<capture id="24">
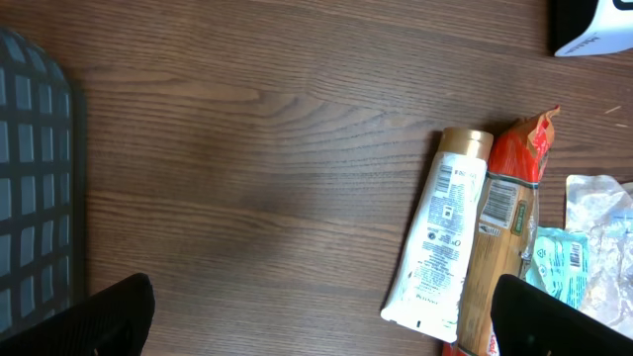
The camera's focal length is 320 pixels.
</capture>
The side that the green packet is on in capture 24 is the right.
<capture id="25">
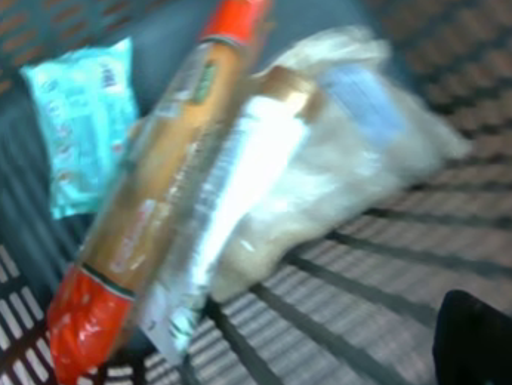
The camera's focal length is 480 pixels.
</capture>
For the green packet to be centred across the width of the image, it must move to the right.
